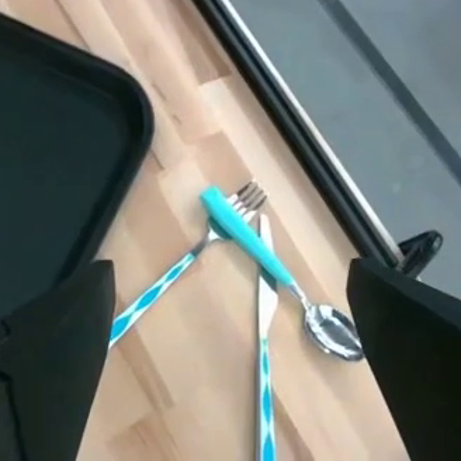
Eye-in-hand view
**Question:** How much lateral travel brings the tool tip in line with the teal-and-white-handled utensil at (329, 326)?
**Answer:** In the left-right direction, the teal-and-white-handled utensil at (329, 326) is displaced from the claw by 99 millimetres to the right.

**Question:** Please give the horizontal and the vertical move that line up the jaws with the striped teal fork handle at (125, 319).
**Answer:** Relative to where the gripper currently aims, the striped teal fork handle at (125, 319) lies 70 millimetres to the left and 158 millimetres down.

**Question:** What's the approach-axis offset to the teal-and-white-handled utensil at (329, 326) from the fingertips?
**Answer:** Measured along the approach axis, the fingertips are short of the teal-and-white-handled utensil at (329, 326) by 232 millimetres.

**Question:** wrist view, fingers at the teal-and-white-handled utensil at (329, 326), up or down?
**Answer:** In the wrist camera frame, the gripper points at the teal-and-white-handled utensil at (329, 326) by going down.

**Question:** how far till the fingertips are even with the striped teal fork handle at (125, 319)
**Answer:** Only counting the approach direction, the striped teal fork handle at (125, 319) is forward of the fingertip plane by 214 millimetres.

